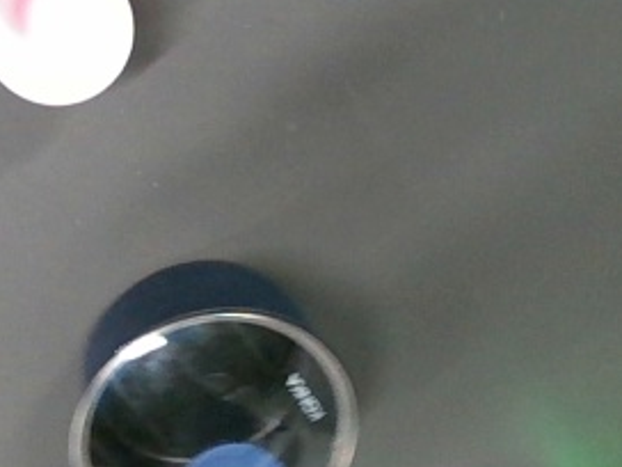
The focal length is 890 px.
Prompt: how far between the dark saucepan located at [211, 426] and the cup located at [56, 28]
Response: Roughly 9.7 inches in a straight line.

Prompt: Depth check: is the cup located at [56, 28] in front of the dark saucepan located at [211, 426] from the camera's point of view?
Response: yes

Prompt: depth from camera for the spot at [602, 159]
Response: The depth is 24.7 inches.

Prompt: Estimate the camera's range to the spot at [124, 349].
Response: Close to 19.5 inches.

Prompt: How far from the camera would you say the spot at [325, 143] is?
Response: 22.5 inches, roughly.

